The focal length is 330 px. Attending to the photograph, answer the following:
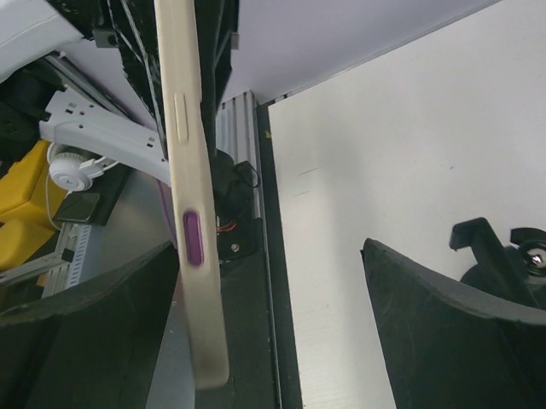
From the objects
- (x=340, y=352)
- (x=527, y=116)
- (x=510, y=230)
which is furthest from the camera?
(x=527, y=116)

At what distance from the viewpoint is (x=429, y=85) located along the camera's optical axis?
0.557 m

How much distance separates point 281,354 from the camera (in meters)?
0.458

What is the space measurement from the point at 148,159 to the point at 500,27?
601 mm

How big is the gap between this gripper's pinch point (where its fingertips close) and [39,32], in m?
0.293

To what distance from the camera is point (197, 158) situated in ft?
0.340

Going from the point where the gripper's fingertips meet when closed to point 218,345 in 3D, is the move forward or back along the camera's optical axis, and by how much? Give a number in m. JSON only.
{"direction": "back", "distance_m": 0.045}

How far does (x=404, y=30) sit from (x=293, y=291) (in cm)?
58.3

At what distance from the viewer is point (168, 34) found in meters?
0.104

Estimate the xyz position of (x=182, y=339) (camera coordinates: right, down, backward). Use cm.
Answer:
(-14.8, 21.3, -54.0)

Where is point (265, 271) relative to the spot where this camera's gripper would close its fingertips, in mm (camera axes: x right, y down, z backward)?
(-12, 82, -381)

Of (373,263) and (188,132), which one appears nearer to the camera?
(188,132)

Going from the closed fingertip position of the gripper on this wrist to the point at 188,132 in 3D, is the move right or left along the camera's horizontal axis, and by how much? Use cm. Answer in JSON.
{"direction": "left", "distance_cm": 2.5}

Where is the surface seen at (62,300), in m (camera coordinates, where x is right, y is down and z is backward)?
(-0.053, 0.023, -0.083)

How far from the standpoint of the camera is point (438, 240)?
435mm

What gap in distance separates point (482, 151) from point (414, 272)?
450 mm

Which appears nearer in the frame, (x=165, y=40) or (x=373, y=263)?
(x=165, y=40)

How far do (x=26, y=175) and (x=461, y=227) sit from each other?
2737mm

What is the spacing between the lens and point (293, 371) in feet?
1.446

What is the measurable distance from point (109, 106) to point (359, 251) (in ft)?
2.034

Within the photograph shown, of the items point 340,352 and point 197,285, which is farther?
point 340,352

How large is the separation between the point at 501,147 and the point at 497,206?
9.1 cm

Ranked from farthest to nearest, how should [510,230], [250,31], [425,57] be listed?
1. [250,31]
2. [425,57]
3. [510,230]

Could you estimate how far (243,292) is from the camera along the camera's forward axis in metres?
0.529

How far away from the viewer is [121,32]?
0.173 metres

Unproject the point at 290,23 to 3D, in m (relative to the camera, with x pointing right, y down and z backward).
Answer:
(0.032, -0.367, -0.653)

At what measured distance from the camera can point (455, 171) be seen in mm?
468
